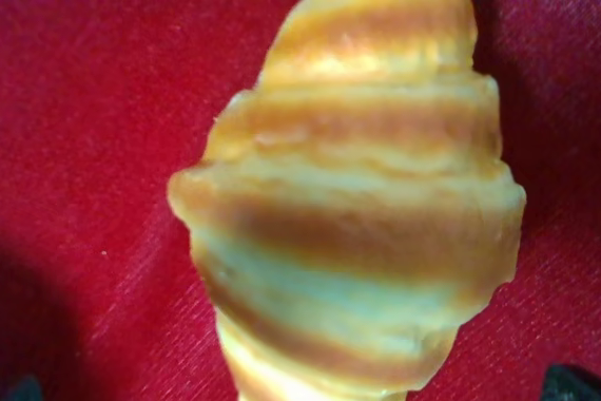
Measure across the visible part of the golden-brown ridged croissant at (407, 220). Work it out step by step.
True size ≈ 7.6 cm
Endpoints: (206, 283), (519, 185)
Size in the image = √((519 - 206)² + (283 - 185)²) = 328 px
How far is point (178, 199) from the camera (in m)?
0.150
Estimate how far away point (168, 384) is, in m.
0.204
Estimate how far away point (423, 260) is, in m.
0.134
